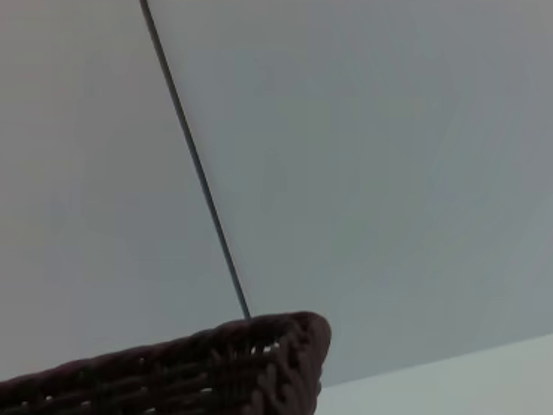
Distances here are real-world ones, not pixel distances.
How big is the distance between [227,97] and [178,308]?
0.13 metres

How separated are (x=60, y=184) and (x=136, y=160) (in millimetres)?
46

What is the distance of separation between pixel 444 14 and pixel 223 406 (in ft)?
0.79

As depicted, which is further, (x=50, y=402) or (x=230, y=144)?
(x=230, y=144)

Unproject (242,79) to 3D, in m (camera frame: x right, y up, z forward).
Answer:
(-0.017, 0.067, 0.488)

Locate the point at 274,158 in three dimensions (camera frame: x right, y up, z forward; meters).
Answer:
(-0.001, 0.026, 0.497)

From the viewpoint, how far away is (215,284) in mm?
522

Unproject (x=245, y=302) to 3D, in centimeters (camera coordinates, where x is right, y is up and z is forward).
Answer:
(-1.8, -5.5, 52.6)

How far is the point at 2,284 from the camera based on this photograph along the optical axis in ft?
1.78

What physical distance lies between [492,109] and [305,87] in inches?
3.88

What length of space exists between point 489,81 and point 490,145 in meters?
0.03

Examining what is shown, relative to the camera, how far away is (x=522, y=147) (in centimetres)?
47.3

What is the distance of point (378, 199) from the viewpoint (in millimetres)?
494

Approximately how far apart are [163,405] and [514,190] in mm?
239

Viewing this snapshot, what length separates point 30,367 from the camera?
0.55 metres

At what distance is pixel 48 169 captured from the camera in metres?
0.52

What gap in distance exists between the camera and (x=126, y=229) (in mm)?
520

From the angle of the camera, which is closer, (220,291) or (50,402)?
(50,402)

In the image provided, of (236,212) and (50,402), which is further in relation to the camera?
(236,212)

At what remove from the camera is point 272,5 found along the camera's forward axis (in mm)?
475

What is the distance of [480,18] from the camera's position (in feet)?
1.51
